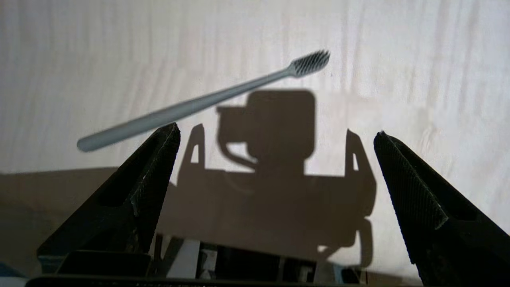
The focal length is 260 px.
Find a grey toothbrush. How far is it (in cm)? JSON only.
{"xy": [308, 64], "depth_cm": 17.6}
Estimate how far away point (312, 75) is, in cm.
17.6
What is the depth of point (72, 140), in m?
0.19
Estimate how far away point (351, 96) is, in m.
0.18
